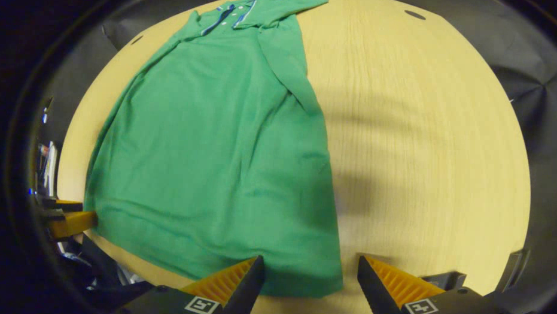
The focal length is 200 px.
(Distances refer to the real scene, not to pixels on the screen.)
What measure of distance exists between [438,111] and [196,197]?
25.4 cm

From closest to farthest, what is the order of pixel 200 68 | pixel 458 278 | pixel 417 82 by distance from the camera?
pixel 458 278, pixel 417 82, pixel 200 68

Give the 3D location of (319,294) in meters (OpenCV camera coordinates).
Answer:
(0.027, 0.126, 0.115)

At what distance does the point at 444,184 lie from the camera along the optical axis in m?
0.12

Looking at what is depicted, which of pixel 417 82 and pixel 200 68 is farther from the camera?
pixel 200 68

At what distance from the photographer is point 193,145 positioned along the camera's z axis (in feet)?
0.53

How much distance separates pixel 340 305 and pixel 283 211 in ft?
0.36

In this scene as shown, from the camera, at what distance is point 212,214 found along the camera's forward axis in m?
0.14

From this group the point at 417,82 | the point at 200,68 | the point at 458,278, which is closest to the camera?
the point at 458,278

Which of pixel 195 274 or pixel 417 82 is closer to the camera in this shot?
pixel 195 274

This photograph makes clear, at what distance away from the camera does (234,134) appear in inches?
6.25

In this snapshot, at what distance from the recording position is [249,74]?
0.18 meters

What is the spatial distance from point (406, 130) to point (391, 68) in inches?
3.78

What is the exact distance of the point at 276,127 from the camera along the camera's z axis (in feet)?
0.52

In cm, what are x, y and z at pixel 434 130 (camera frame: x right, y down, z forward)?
(14.7, -3.5, 13.9)

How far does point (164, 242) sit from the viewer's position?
0.14 metres

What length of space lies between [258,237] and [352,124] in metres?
0.13

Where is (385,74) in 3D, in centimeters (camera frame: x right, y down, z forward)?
(11.0, -10.8, 16.8)

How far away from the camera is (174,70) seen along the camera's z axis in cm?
20.5

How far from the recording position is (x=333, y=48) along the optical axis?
0.624 feet

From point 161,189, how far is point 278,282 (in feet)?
0.46

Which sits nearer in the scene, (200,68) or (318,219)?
(318,219)

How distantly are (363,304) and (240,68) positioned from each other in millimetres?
286
